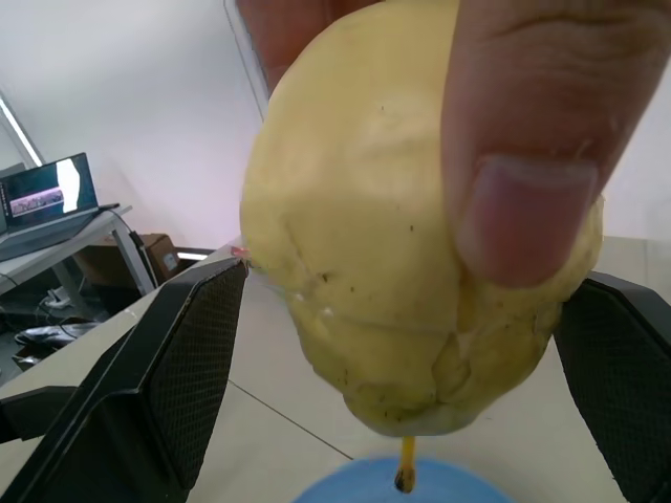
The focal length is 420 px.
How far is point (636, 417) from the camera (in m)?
0.07
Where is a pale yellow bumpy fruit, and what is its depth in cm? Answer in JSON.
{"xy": [420, 343], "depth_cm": 6.3}
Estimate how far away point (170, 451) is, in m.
0.06
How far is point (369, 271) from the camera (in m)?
0.06
